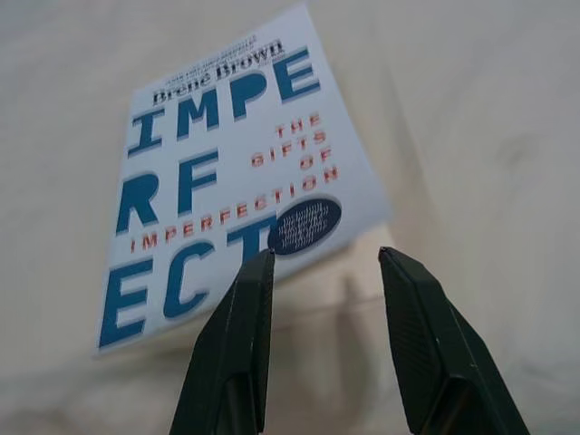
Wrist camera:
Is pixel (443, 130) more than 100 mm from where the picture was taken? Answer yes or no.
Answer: Yes
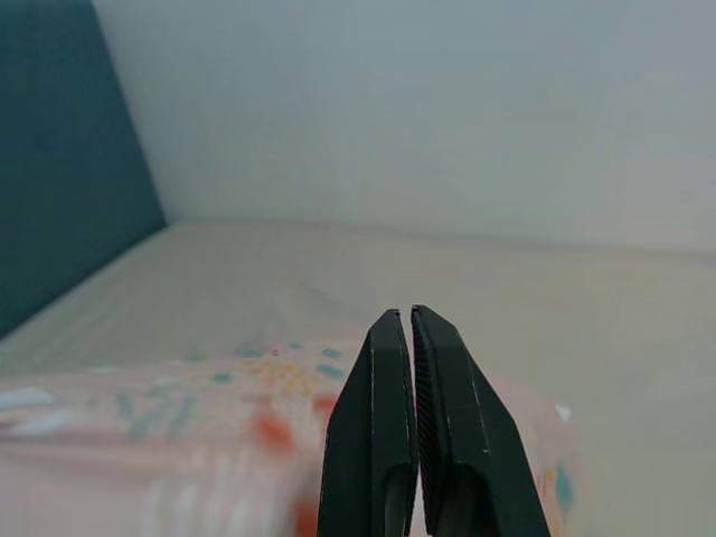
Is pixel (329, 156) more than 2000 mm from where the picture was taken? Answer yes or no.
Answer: No
